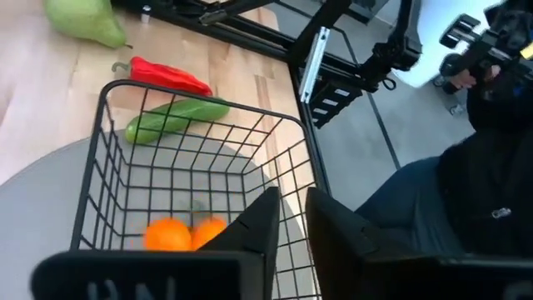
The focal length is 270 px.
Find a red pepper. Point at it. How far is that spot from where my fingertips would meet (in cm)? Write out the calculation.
Where the fingertips would meet: pixel (293, 199), depth ≈ 11.0 cm
Red pepper: pixel (161, 75), depth ≈ 39.8 cm
Ahead = object depth - fingertip depth = 39.8 - 11.0 = 28.8 cm
Right of the fingertips ≈ -16.9 cm
Down from the fingertips ≈ -13.3 cm
Total distance = √(ahead² + right² + down²) = √(28.8² + (-16.9)² + (-13.3)²) = 35.9 cm
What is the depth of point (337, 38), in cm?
295.9
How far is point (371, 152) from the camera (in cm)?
207.4
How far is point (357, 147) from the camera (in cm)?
200.9
